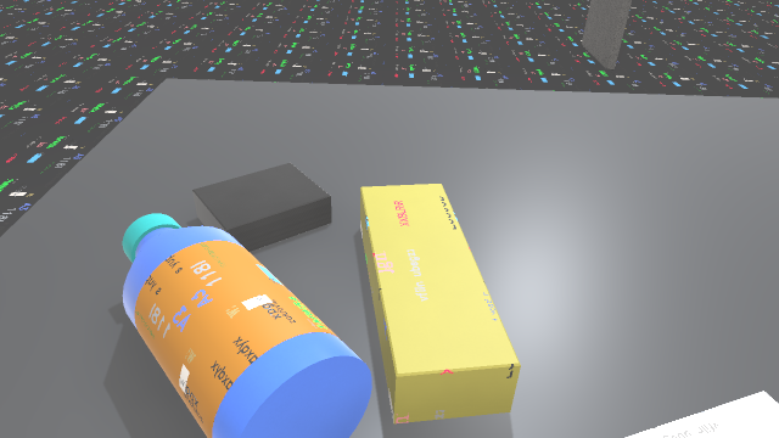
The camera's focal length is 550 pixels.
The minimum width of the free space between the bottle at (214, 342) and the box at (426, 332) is 1 centimetre.
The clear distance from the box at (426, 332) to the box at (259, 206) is 2 centimetres.
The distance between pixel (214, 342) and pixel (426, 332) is 9 centimetres.
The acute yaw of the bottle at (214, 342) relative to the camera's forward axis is 42 degrees.
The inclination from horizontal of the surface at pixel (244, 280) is 14 degrees.
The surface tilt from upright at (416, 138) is 90 degrees.
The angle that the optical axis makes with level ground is 33 degrees.
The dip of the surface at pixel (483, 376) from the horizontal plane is 90 degrees.
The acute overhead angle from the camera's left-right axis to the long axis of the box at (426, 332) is 82 degrees.
